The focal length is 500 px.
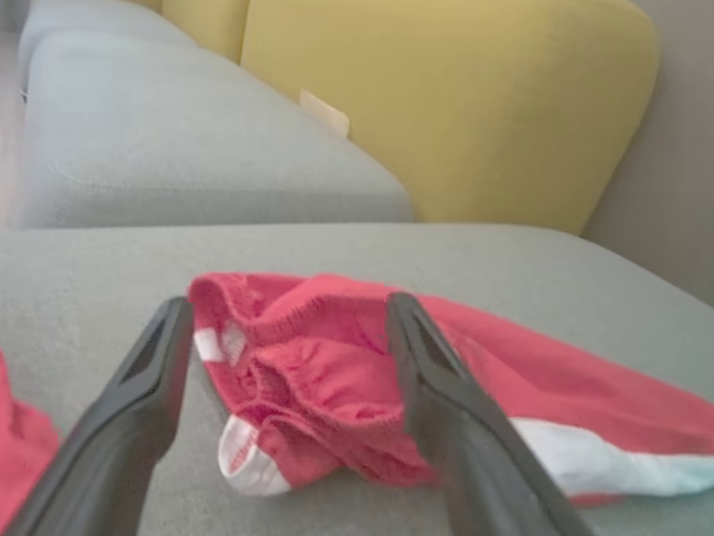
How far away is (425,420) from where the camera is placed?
0.09 meters

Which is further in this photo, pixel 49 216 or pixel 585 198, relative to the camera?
pixel 585 198

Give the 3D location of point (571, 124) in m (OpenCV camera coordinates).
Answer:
(0.314, -0.212, 0.779)

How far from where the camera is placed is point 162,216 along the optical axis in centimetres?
58.2

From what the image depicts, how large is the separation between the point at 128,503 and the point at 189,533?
0.485 feet

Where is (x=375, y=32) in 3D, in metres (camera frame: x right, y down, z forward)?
(0.034, -0.457, 0.972)

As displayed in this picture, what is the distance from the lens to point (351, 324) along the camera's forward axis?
24.0 centimetres

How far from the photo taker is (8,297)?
27.4 cm

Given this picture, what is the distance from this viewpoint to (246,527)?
0.654ft

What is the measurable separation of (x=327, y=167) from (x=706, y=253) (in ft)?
1.96

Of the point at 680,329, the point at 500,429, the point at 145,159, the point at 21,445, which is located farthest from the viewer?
the point at 145,159

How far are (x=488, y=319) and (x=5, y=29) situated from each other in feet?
12.08

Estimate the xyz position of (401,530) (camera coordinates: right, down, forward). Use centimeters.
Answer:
(1.9, 11.6, 22.3)

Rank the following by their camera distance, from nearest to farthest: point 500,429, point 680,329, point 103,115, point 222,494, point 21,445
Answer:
point 500,429, point 21,445, point 222,494, point 680,329, point 103,115

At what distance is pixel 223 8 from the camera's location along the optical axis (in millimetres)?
1599

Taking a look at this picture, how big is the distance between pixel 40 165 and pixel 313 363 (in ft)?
1.82

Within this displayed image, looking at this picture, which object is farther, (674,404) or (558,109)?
(558,109)

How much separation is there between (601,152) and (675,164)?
4.67 inches

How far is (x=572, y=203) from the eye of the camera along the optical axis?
890mm

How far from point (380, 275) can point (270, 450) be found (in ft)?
0.78

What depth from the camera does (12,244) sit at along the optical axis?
0.33 meters

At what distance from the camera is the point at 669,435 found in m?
0.31

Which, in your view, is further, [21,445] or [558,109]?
[558,109]
